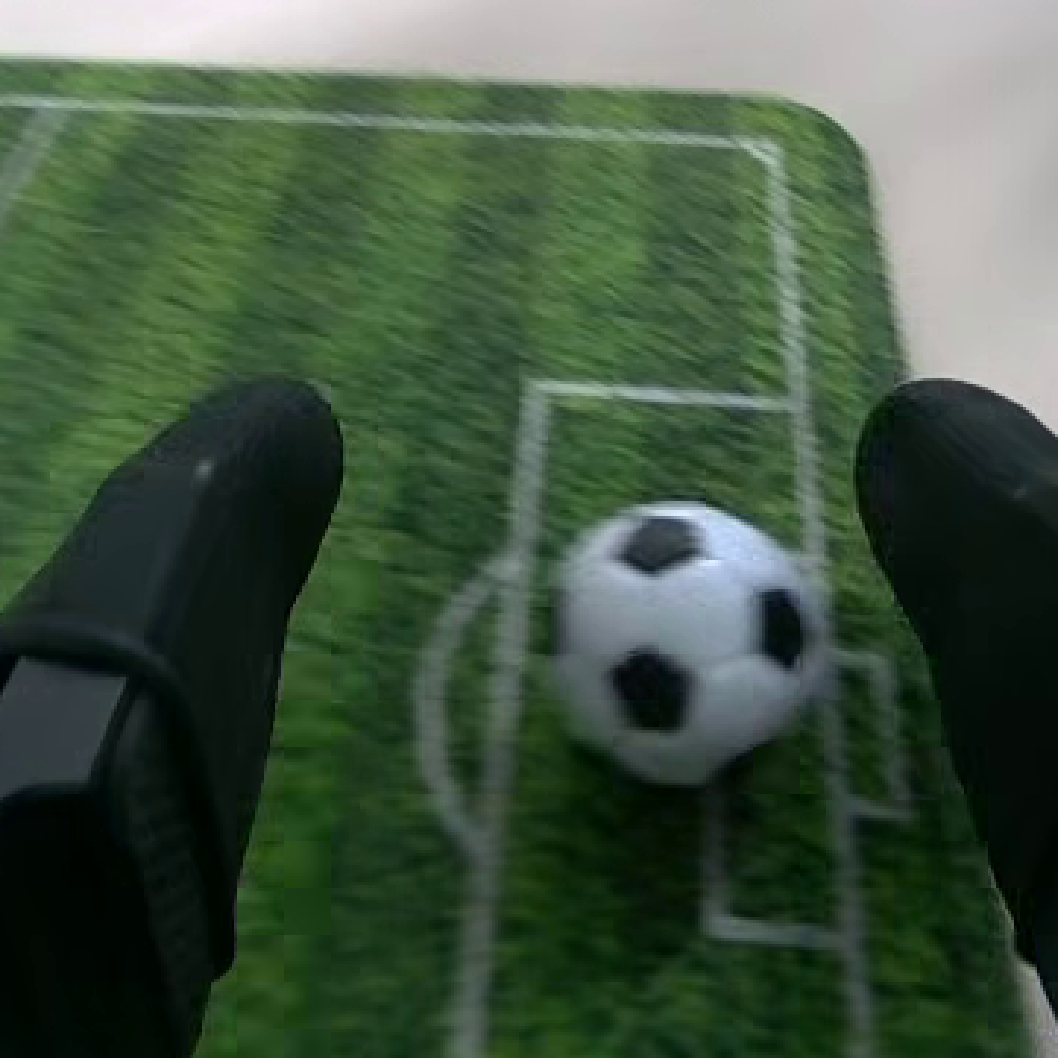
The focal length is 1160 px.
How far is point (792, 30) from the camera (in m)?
0.195
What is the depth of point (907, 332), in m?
0.147
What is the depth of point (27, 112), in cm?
17.6
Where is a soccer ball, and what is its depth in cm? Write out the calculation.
Position in the image: (690, 652)
Edge pixels: (564, 710), (792, 561)
Size in pixels = sqrt((792 - 564)^2 + (710 - 561)^2) = 272 px
True size ≈ 2.4 cm
Depth = focal length * true size / size in pixels = 1160 * 2.4 / 272 = 10.2 cm
